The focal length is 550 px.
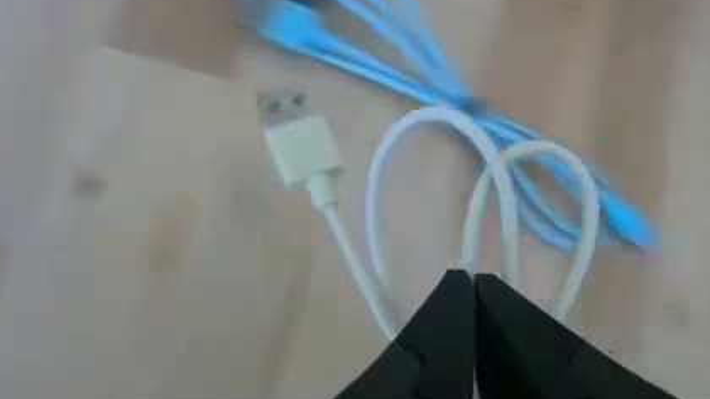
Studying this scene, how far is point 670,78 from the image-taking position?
0.216 meters

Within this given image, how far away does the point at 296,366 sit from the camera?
0.614 ft

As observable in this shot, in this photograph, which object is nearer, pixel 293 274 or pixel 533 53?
pixel 293 274

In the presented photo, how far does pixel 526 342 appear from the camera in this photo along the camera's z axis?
72 millimetres

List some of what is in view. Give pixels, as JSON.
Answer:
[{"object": "coiled white USB cable", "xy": [497, 169]}]

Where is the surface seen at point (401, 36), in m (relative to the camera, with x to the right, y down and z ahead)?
(0.017, -0.060, 0.202)

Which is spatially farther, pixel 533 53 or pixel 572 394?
pixel 533 53

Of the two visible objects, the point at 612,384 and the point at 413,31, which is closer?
the point at 612,384

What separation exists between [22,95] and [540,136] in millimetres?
184

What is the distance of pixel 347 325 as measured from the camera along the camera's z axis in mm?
191

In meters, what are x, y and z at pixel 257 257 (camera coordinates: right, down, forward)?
(-0.033, 0.020, 0.194)

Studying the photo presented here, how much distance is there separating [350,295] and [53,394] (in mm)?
97

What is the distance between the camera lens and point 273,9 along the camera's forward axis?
20.1 cm

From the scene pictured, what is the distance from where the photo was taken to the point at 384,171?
7.96 inches

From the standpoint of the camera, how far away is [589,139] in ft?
0.686

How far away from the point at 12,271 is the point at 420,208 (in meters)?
0.135

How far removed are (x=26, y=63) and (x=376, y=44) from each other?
0.122 m

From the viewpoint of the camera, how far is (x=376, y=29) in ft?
0.698
